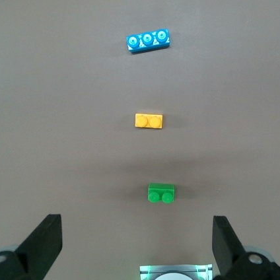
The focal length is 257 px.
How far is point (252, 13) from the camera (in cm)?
58.6
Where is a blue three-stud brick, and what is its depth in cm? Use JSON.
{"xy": [147, 40], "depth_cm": 56.6}
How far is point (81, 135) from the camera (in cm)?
64.3
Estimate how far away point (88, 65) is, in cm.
61.7
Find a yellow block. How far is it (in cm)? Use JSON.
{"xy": [149, 121], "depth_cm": 59.5}
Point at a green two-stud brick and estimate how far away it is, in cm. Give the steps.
Position in the image: (161, 192)
Edges: (148, 192), (174, 194)
Size in pixels = sqrt((174 - 148)^2 + (194 - 192)^2) = 26 px
Real size ≈ 6.4 cm
Depth = focal length * real size / size in pixels = 257 * 6.4 / 26 = 63.3 cm
